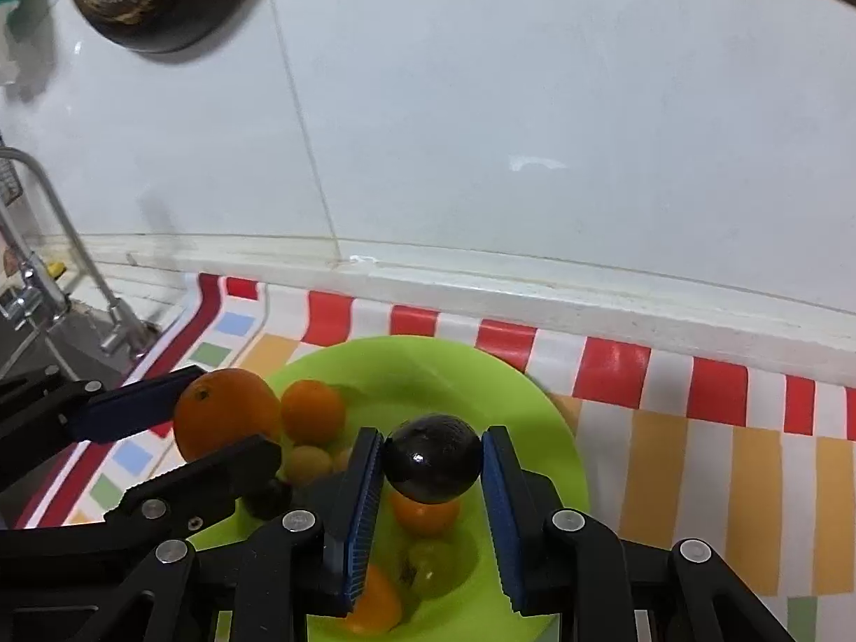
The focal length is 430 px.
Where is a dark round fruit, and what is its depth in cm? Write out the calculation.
Location: (434, 456)
Endpoints: (401, 426), (465, 490)
Size in pixels = sqrt((465 - 401)**2 + (490 - 426)**2) = 91 px
True size ~ 2.5 cm
Distance = focal length * true size / size in pixels = 430 * 2.5 / 91 = 11.8 cm
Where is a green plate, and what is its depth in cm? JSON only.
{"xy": [458, 637], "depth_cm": 15.1}
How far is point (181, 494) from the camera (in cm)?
9.8
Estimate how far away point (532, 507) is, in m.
0.084
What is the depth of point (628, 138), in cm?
18.7
